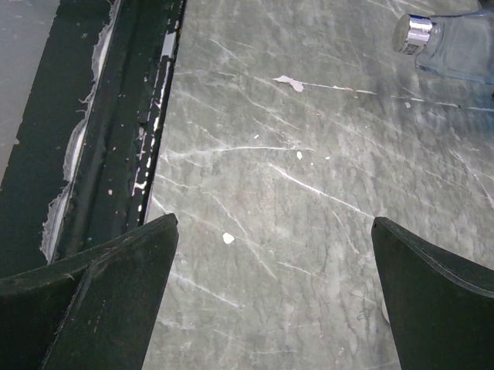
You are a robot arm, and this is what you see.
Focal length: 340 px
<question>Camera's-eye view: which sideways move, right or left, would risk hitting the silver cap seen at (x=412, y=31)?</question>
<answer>Right.</answer>
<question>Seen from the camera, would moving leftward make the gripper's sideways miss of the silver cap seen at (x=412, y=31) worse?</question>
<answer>Yes.</answer>
